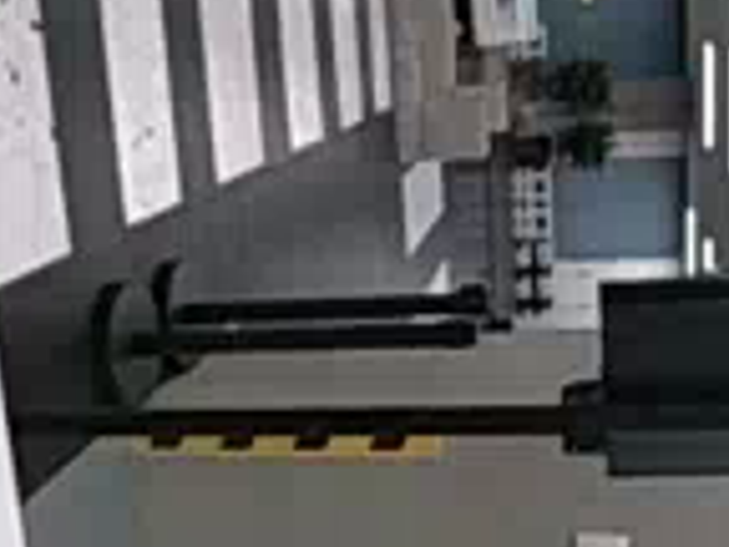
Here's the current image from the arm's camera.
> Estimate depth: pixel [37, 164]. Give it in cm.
234.4 centimetres
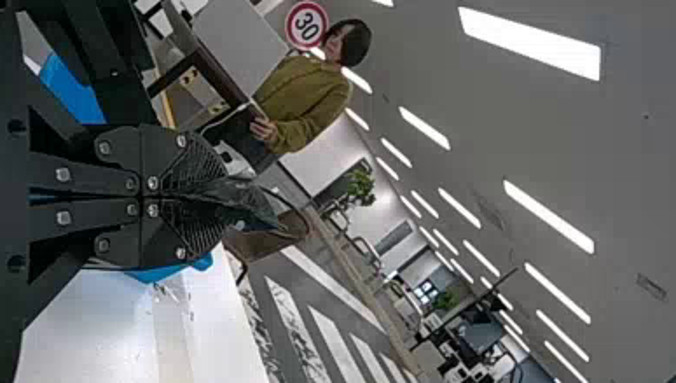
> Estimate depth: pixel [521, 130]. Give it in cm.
356.6 centimetres
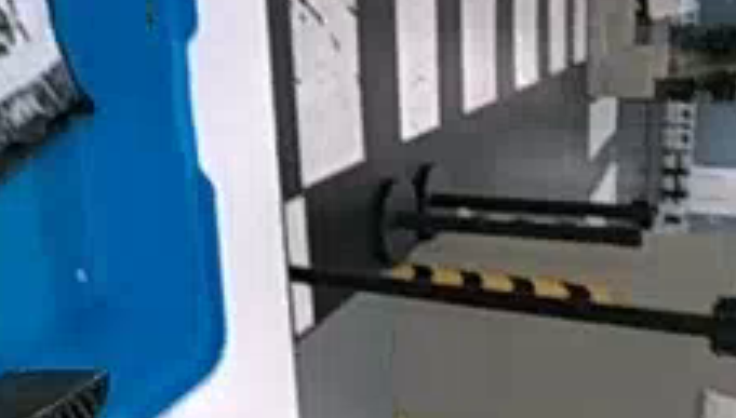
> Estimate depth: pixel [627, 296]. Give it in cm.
236.1 centimetres
